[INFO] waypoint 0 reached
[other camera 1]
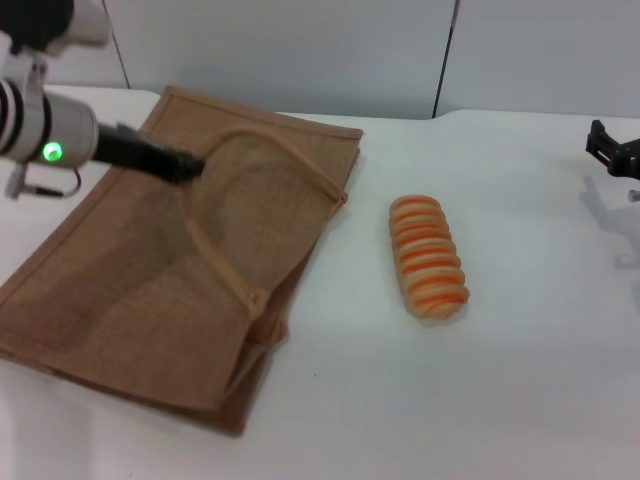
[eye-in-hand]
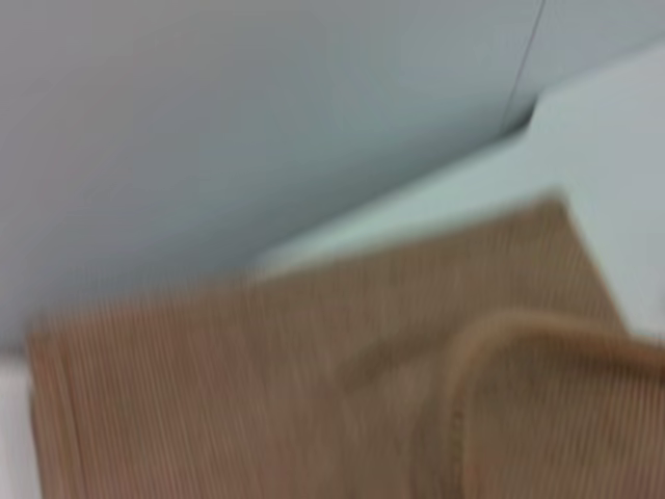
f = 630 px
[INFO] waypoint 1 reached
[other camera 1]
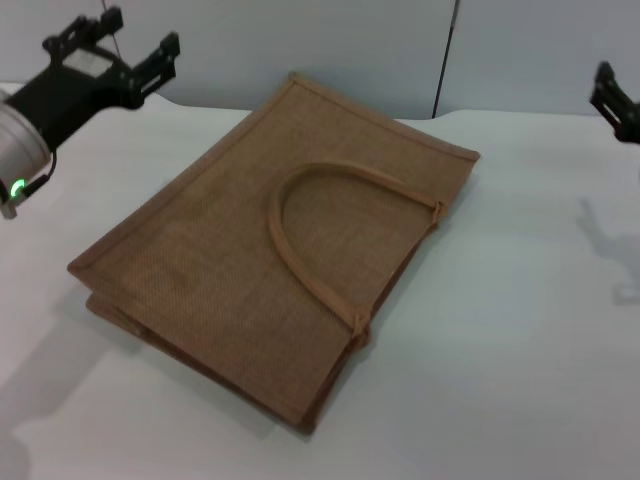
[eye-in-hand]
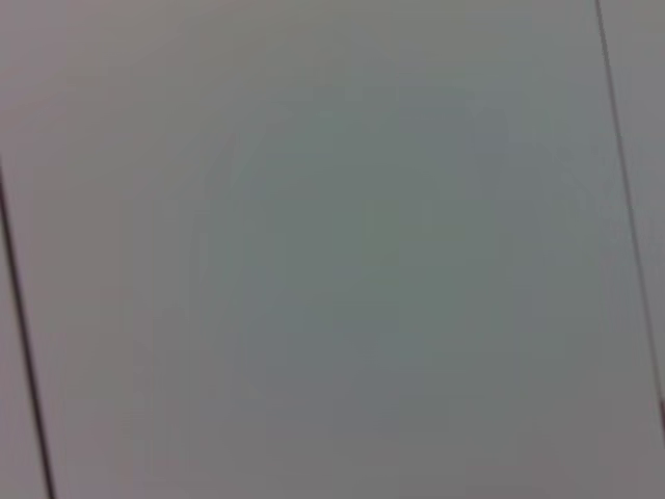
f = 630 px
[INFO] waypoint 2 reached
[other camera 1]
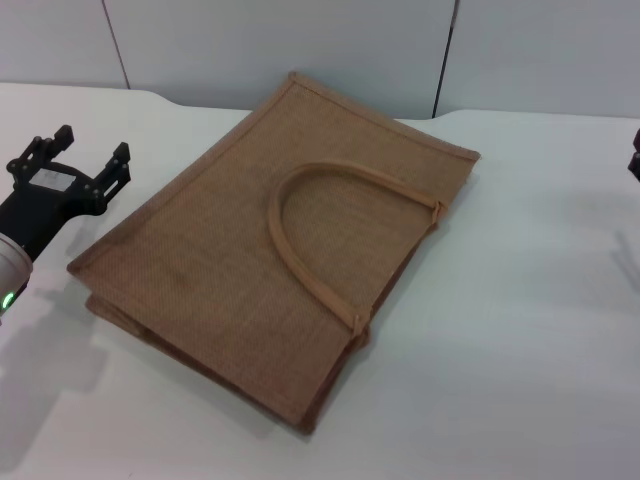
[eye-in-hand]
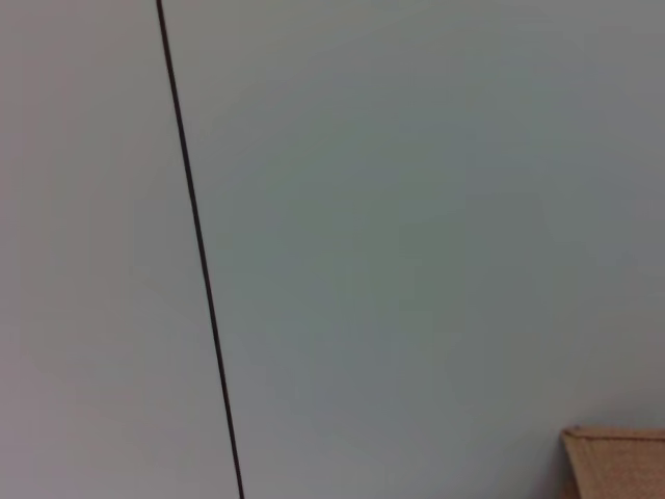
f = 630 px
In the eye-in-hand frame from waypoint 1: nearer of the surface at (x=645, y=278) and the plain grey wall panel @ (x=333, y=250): the plain grey wall panel @ (x=333, y=250)
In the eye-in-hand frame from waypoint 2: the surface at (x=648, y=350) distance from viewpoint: 17.0in
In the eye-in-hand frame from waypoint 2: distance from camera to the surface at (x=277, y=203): 15.0in
